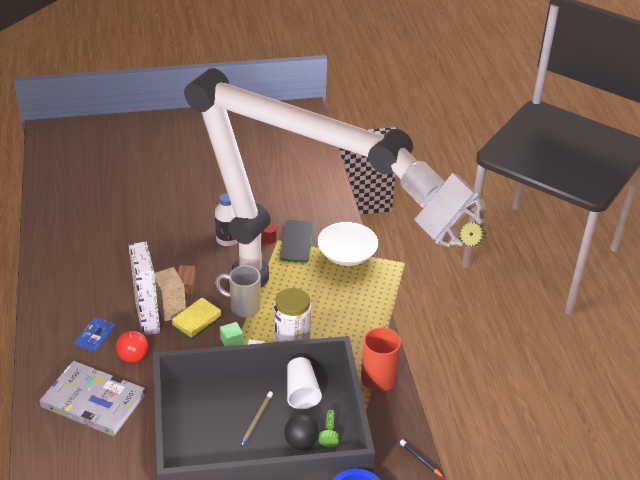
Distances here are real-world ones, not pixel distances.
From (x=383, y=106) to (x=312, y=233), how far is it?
6.220 feet

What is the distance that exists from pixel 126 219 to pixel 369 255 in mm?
597

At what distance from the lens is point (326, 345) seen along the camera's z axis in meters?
2.183

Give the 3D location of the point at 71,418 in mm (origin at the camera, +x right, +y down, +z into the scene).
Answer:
(-491, 353, 2103)

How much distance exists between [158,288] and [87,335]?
18.2cm

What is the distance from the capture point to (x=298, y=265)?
245.9 cm

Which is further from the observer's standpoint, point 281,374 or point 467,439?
point 467,439

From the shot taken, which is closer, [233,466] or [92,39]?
[233,466]

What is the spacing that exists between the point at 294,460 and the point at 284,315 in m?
0.340

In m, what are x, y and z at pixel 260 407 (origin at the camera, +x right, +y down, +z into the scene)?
(-0.119, 0.334, 2.125)

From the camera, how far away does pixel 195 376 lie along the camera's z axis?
7.184ft

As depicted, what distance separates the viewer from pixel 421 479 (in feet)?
6.627

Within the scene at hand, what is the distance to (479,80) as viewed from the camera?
14.763 feet

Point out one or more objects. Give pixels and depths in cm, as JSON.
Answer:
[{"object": "book", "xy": [93, 398], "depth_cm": 212.0}, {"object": "bolt", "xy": [329, 433], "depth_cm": 204.3}]

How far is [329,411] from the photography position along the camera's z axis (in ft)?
6.863

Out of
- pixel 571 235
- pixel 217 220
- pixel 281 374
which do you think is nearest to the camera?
pixel 281 374

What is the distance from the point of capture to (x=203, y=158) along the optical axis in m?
2.757

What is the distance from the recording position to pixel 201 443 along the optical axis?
2.064 metres
